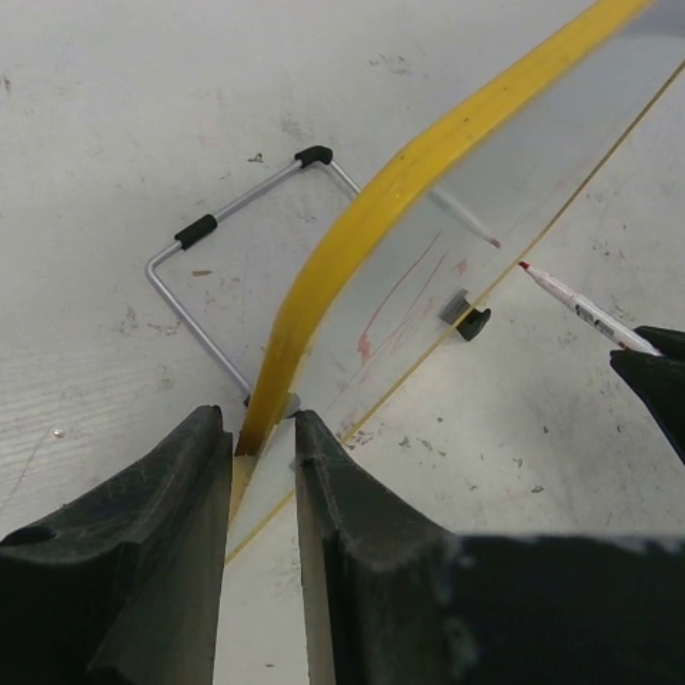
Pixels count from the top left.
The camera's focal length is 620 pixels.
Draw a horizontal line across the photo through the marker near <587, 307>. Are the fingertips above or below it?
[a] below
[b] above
[a] below
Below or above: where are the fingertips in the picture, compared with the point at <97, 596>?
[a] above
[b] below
[a] above
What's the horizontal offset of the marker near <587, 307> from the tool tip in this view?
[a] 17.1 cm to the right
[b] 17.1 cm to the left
[a] 17.1 cm to the right
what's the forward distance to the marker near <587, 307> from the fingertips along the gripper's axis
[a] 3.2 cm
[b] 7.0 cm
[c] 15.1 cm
[c] 15.1 cm
